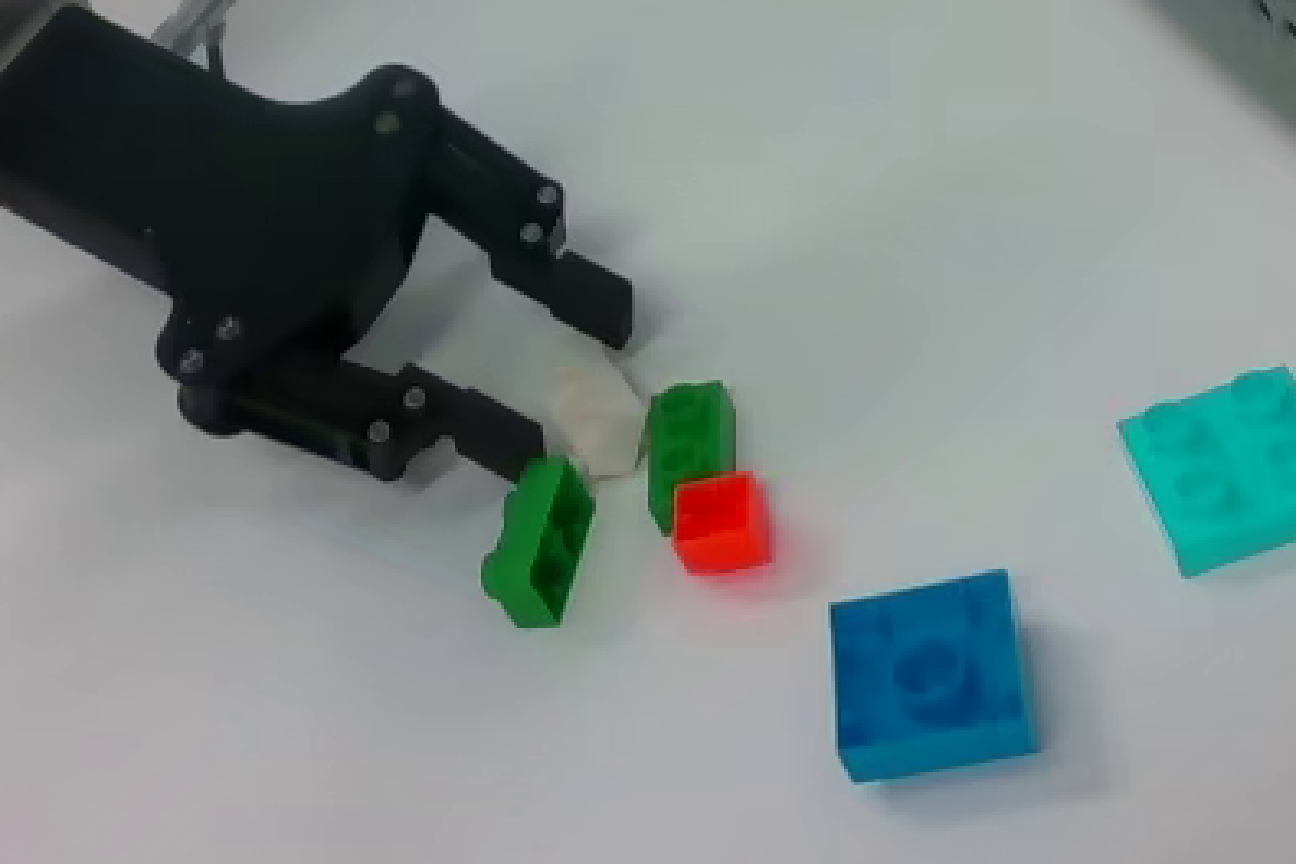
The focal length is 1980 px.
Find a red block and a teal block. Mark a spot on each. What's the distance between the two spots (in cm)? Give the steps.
Red block: pixel (721, 525), depth: about 37.8 cm
Teal block: pixel (1245, 476), depth: about 34.4 cm
Difference across the image: about 9.0 cm
Depth difference = 37.8 - 34.4 = 3.4 cm
Distance = sqrt(difference across the image^2 + depth difference^2) = sqrt(9.0^2 + 3.4^2) = 9.6 cm
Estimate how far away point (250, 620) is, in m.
0.424
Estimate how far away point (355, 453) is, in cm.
40.6
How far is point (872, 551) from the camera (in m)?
0.376
